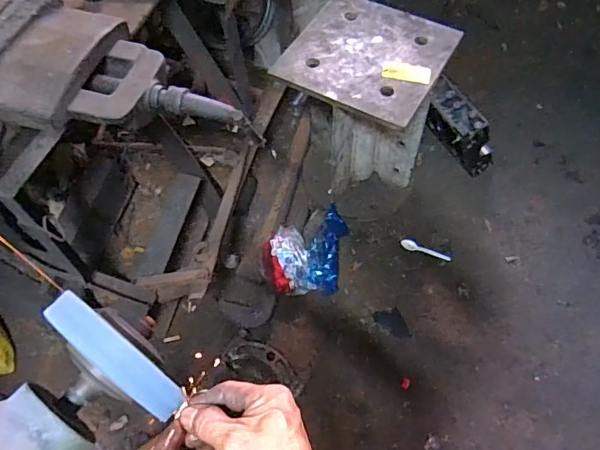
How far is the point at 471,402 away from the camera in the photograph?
1253 mm

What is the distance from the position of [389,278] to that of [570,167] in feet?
2.416

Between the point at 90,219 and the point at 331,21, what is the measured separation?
2.897ft

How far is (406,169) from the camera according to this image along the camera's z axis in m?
1.480

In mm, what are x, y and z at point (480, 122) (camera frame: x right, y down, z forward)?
(498, -284, 1319)

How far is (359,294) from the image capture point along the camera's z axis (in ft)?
4.676

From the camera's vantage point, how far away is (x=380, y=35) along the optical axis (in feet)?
4.052

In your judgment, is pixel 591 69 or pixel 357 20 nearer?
pixel 357 20

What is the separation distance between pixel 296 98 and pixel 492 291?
956 millimetres

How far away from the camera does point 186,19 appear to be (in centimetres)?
128.5

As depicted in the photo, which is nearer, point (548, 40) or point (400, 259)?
point (400, 259)

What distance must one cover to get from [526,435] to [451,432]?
0.180 metres

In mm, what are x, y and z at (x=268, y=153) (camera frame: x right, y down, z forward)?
(-110, -251, 1717)

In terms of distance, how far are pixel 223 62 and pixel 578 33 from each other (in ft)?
5.039

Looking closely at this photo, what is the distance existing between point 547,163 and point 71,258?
4.814ft

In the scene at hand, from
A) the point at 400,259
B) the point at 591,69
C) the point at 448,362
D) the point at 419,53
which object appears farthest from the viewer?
the point at 591,69

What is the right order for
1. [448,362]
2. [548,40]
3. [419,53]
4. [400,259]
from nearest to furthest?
[419,53]
[448,362]
[400,259]
[548,40]

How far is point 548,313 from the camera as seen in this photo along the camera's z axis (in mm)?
1345

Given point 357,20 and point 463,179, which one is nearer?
point 357,20

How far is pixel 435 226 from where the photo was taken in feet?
4.942

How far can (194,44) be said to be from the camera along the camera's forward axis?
1.339 metres

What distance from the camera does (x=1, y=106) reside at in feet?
2.603

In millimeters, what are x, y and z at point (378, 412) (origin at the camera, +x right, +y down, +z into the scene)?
(203, 482, 1286)
